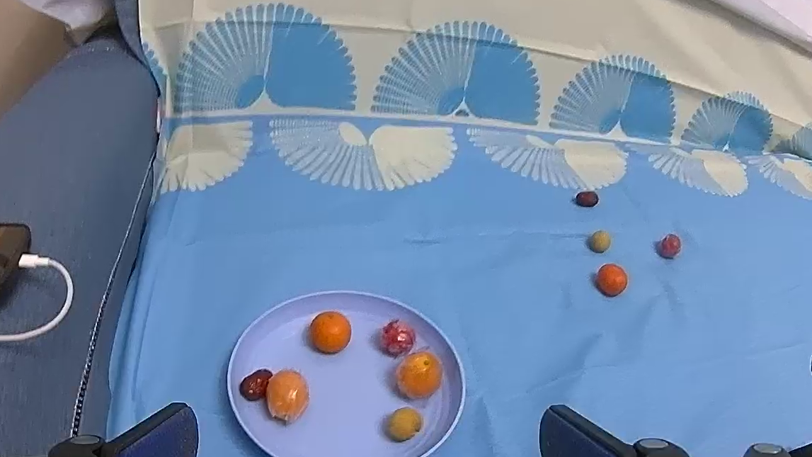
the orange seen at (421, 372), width Somewhere near 3.9 centimeters.
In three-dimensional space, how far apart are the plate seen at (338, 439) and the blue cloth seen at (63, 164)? They're about 36.5 centimeters apart.
